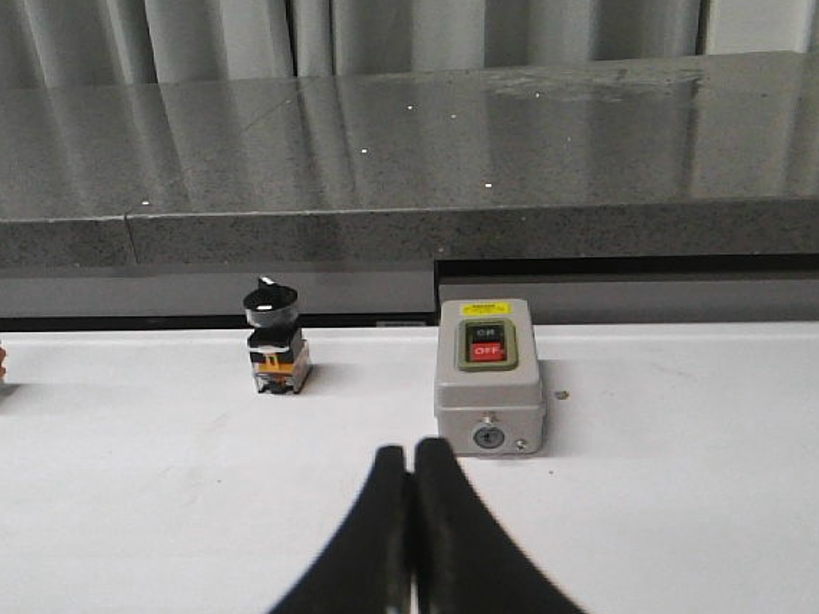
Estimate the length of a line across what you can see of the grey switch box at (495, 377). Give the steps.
True size ≈ 5.5 cm
Edges: (436, 377), (539, 377)
Size in pixels = 539 - 436 = 103 px
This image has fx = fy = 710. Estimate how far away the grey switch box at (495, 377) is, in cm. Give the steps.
Distance from the camera = focal length · true size / size in pixels = 710 · 5.5 / 103 = 37.9 cm
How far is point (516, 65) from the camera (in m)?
1.126
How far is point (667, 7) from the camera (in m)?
1.035
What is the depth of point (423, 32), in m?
1.103
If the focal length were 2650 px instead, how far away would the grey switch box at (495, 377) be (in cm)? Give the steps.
Distance from the camera = focal length · true size / size in pixels = 2650 · 5.5 / 103 = 141.5 cm
